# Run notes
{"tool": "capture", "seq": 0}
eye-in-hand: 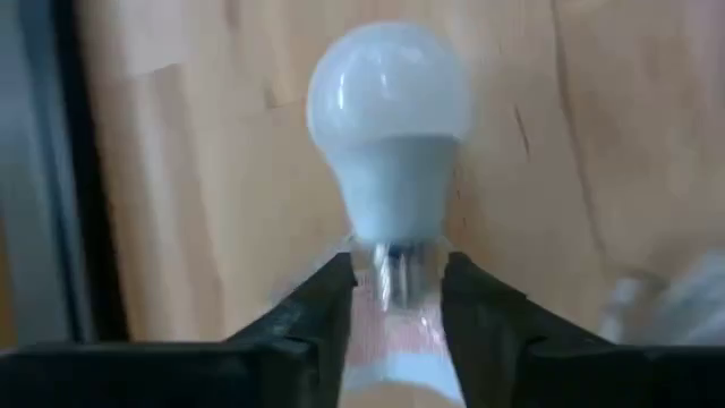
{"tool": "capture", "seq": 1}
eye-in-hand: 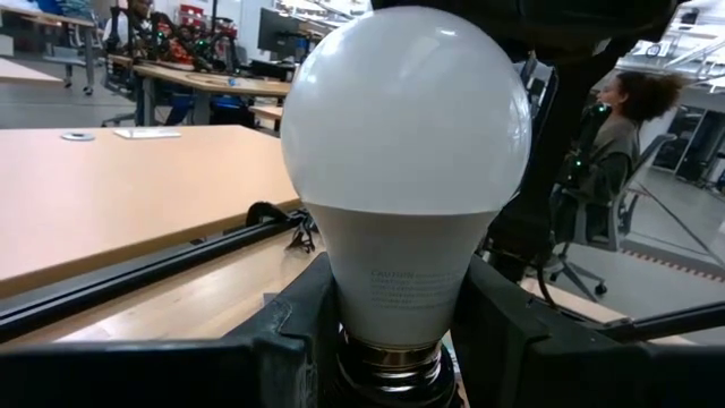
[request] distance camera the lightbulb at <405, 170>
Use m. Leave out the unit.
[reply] 0.069
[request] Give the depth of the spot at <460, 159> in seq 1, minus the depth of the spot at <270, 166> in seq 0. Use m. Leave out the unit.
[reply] -0.102
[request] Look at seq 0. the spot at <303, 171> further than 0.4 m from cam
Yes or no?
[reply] no
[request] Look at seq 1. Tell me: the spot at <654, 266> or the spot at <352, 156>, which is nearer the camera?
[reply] spot at <352, 156>
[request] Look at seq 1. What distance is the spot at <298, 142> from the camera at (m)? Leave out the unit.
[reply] 0.076
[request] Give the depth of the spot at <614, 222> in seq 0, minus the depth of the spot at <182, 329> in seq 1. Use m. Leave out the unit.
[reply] -0.248
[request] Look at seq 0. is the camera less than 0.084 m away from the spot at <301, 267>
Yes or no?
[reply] no
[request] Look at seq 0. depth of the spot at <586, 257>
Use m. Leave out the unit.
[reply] 0.145
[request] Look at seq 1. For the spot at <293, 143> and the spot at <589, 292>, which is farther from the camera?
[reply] spot at <589, 292>
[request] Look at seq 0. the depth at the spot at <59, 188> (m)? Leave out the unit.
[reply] 0.177
